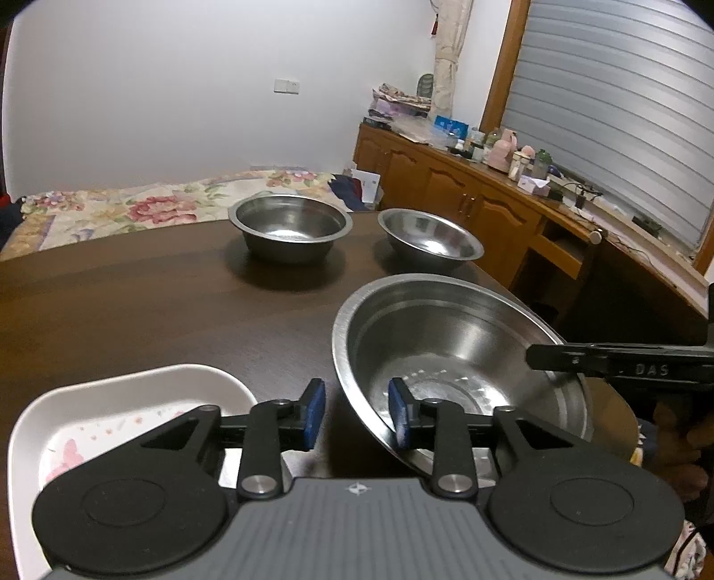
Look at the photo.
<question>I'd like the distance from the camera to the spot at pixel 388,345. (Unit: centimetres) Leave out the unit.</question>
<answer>23.5</answer>
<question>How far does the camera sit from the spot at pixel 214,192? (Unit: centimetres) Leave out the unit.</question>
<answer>116.9</answer>
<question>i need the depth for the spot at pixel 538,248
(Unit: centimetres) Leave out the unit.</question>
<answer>120.8</answer>
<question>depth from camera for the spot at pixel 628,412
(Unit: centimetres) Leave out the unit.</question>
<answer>26.9</answer>
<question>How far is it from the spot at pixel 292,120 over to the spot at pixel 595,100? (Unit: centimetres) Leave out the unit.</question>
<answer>185.7</answer>
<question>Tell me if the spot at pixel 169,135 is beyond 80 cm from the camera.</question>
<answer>Yes</answer>
